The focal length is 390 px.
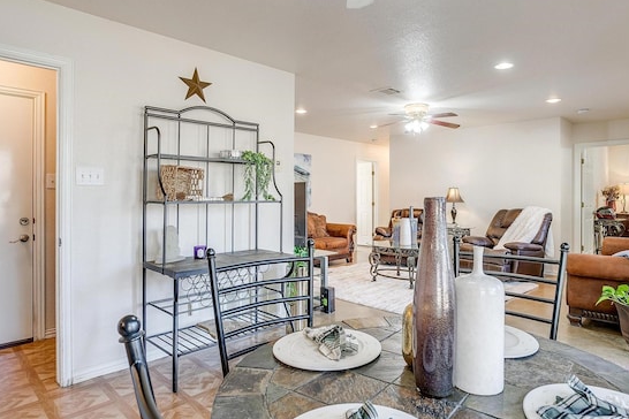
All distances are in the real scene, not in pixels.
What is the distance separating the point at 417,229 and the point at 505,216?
1.63 m

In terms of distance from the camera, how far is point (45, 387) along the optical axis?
2.48 meters

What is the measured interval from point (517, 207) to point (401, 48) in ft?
13.5

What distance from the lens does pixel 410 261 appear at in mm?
4866

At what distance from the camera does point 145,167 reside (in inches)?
107

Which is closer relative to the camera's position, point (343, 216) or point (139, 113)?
point (139, 113)

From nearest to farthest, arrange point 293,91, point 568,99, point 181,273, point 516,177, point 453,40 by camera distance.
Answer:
1. point 181,273
2. point 453,40
3. point 293,91
4. point 568,99
5. point 516,177

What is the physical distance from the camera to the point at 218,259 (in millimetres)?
2925

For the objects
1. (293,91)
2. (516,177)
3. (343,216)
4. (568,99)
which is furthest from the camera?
(343,216)

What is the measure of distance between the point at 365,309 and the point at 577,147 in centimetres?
470

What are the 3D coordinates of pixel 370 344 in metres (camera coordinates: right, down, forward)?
(0.17, 0.40, 1.16)

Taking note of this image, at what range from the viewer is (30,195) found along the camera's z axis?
3259 mm

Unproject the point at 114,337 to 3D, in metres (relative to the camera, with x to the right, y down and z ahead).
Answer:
(-1.35, 0.87, 2.72)

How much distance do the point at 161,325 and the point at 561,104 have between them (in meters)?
5.23

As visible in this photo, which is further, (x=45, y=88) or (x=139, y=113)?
(x=45, y=88)

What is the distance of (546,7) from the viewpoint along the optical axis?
238cm

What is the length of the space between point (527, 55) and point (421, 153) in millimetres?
4019

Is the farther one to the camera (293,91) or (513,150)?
(513,150)

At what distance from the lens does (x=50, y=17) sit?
2459mm

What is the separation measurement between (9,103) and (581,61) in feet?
15.6

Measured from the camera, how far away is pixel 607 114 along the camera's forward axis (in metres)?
5.50

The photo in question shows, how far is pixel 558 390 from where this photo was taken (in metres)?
0.86

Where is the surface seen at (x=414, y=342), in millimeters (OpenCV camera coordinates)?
(231, 308, 898)
